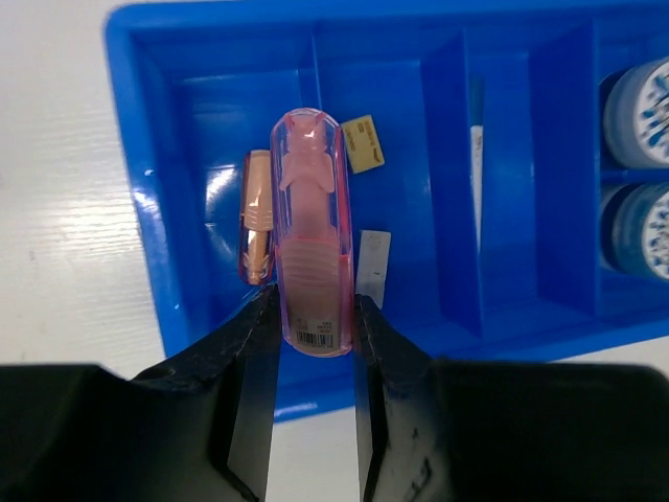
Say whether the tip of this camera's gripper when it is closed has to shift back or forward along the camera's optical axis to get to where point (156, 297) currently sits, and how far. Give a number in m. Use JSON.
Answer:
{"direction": "forward", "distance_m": 0.038}

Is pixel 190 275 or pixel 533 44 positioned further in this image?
pixel 533 44

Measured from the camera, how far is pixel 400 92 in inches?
10.69

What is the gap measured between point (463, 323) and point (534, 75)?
178mm

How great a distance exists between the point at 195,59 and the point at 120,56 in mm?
53

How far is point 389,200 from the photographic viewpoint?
0.923ft

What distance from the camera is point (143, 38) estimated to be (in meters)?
0.175

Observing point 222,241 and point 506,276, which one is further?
point 506,276

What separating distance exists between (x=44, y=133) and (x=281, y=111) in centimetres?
14.0

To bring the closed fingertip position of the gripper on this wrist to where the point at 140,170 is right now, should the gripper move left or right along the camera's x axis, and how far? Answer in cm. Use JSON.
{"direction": "left", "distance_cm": 7.8}

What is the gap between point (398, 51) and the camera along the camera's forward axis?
0.246 meters

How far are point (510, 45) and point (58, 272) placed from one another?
1.045ft

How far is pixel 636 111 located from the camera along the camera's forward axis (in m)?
0.230

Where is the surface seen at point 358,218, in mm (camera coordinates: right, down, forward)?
(16, -25, 279)

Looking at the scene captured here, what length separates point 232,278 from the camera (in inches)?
10.64

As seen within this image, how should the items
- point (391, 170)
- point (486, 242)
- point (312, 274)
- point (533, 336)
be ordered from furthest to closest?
point (486, 242) > point (391, 170) > point (533, 336) > point (312, 274)

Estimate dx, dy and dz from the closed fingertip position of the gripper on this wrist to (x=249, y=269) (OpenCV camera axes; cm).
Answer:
(-4.8, -0.8, 11.0)

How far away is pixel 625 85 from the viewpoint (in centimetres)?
23.5

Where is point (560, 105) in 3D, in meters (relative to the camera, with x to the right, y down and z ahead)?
(0.147, -0.097, 0.265)

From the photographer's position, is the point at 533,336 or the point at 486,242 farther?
the point at 486,242

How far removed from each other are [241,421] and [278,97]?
223 mm

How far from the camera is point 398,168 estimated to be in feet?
0.916

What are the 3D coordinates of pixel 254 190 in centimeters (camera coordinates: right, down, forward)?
(-4.8, -3.9, 24.8)

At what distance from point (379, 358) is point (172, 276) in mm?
133

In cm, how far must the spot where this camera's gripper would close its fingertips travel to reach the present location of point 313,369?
10.0

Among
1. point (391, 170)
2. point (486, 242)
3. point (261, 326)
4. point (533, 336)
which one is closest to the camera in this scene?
point (261, 326)

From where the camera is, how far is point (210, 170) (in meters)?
0.257
